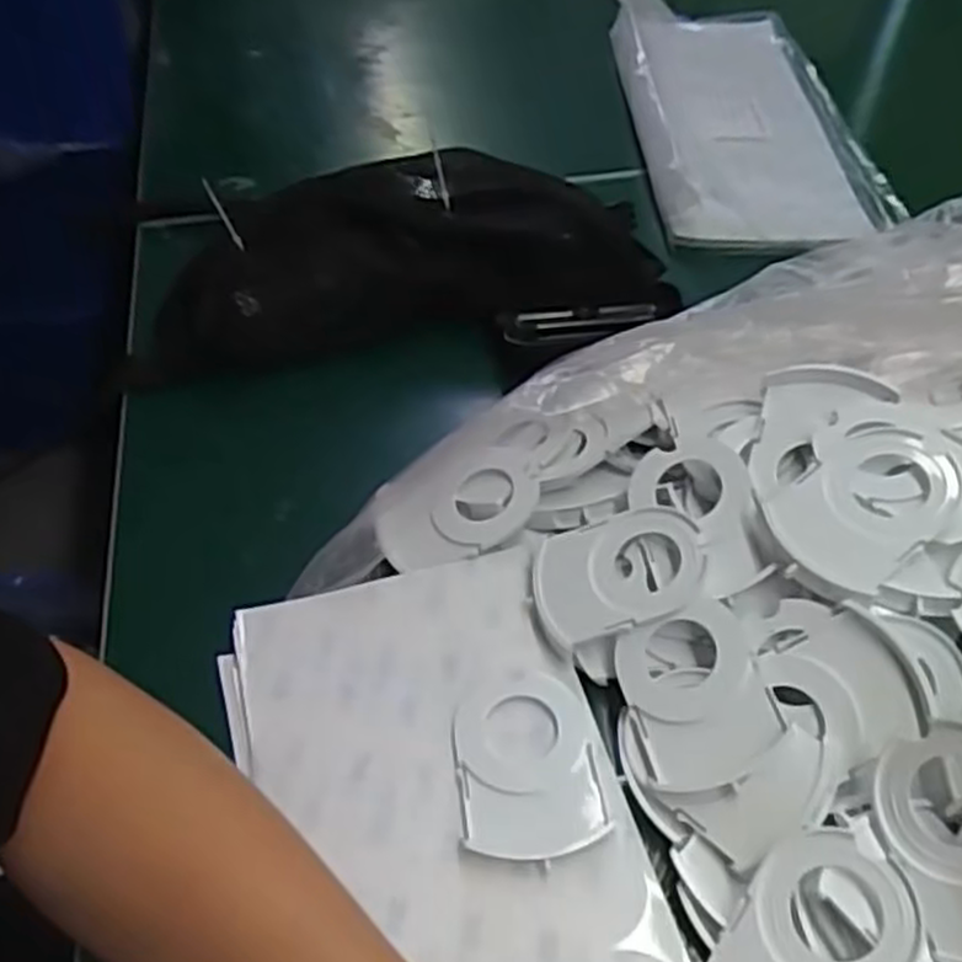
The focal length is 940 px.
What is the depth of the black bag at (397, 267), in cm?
59.1
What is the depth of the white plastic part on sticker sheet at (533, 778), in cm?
37.8
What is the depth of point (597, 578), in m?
0.418
